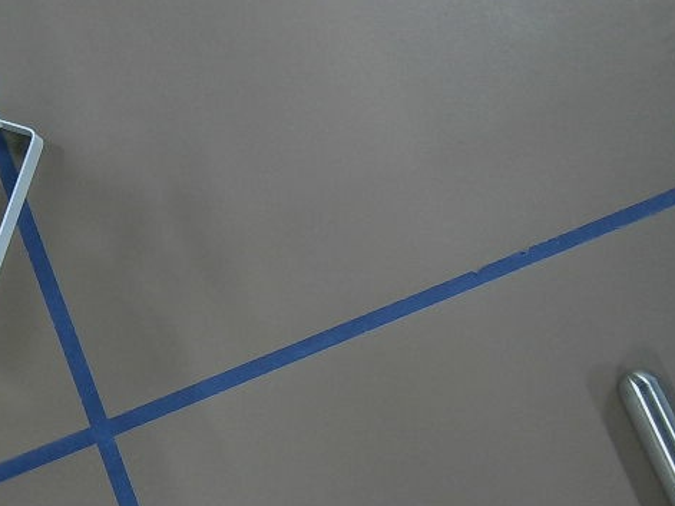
What's the distance to pixel [548, 201] from the camera position in centimeters?
41.2

Pixel [407, 465] is how far from the camera in centimeters?
37.6

Can you tell how far pixel [255, 159] is from the camera in centimeters?
40.4

Find the real distance, not the image one, between pixel [168, 390] and pixel [407, 465]. (in centimeters)
14.3

Find the distance between pixel [397, 3] and the camera. (in centimeters)
42.9

What's the depth of pixel [168, 390] in this frame in centimeters?
37.5

